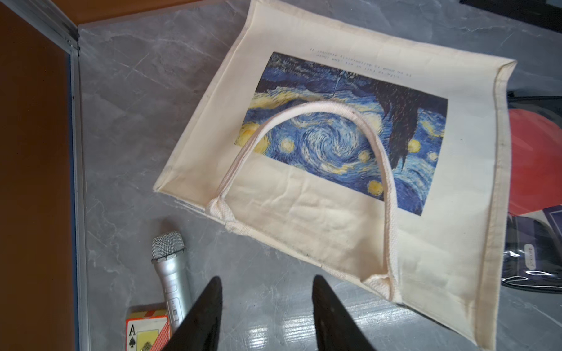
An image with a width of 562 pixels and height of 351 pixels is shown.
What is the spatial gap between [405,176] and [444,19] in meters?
0.39

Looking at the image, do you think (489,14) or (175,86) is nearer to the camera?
(175,86)

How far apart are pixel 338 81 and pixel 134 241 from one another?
396 mm

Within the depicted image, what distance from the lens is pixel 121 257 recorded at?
33.4cm

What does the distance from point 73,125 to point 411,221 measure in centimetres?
56.5

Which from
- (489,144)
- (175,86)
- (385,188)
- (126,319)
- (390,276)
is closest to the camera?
(390,276)

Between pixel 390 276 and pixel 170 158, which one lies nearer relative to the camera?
pixel 390 276

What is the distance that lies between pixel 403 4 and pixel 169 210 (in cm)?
59.1

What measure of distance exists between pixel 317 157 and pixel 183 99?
0.28 metres

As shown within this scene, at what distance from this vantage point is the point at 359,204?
23.9 centimetres

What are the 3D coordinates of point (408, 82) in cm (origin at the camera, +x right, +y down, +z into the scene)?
(16.8, -11.6, 28.2)

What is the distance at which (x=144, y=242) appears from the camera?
339 mm

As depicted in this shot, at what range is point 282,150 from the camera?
263 millimetres

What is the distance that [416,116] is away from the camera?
265mm

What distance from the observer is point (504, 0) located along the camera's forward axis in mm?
406

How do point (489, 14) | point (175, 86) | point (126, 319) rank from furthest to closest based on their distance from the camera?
point (489, 14) → point (175, 86) → point (126, 319)

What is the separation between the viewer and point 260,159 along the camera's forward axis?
0.848ft

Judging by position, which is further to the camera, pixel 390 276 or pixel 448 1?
pixel 448 1

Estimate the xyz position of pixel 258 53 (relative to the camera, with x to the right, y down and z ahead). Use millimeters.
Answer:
(-35, -171, 306)

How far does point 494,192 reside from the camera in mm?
234

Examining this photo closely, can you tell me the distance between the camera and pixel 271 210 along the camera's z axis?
230 mm

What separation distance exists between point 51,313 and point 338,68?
0.53 meters

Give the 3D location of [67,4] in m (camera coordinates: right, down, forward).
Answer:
(-0.412, -0.309, 0.369)
